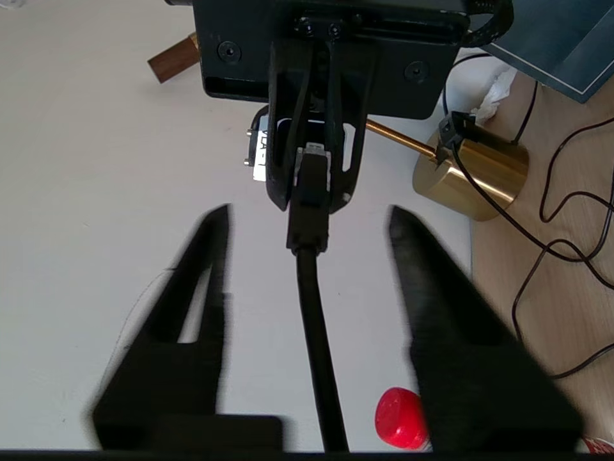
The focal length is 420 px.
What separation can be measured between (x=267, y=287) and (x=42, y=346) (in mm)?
224

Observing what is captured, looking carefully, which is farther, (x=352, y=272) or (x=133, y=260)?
(x=352, y=272)

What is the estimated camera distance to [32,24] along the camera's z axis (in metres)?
0.542

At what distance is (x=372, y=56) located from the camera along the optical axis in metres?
0.159

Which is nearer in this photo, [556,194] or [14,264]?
[14,264]

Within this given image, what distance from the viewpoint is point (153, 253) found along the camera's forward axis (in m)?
0.434

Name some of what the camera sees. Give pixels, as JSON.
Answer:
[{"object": "black ethernet cable", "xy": [312, 307]}]

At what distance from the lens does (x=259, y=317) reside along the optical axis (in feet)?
1.448

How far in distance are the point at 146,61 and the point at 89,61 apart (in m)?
0.076

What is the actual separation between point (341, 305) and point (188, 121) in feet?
1.032

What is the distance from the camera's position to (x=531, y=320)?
0.470 metres

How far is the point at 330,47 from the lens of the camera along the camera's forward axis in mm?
158

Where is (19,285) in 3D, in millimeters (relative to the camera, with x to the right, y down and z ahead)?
(-268, 51, 366)

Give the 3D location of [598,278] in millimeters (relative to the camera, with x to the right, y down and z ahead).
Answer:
(272, 45, 410)

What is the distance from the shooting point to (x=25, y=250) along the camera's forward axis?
38.5cm

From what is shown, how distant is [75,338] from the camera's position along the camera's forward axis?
1.186 feet

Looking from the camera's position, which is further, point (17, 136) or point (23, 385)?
point (17, 136)

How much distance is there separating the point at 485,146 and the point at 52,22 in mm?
621
